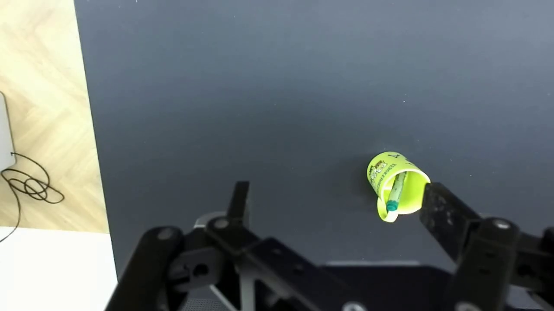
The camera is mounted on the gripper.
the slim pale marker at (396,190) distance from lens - 55.9 cm
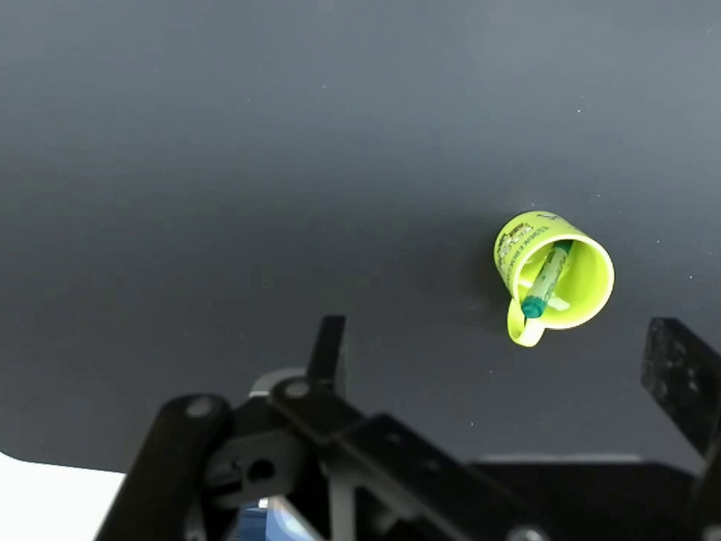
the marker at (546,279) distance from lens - 47.3 cm
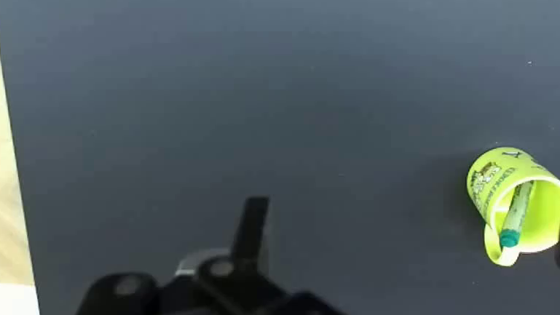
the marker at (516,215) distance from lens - 54.0 cm
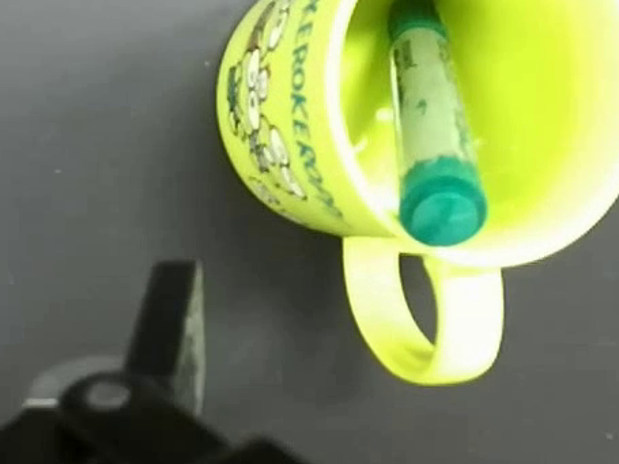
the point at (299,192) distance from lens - 26.1 cm
